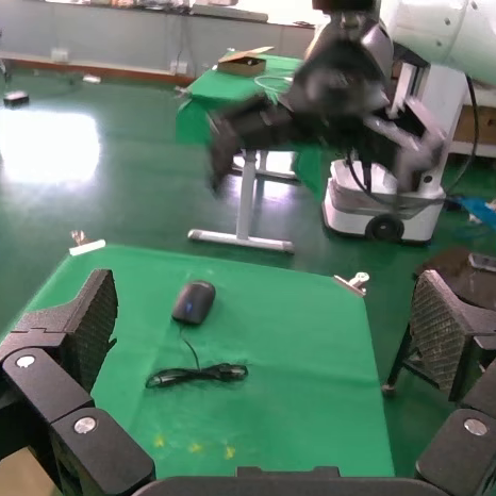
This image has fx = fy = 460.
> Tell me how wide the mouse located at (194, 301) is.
~51 millimetres.
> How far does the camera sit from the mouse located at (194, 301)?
~683 millimetres.
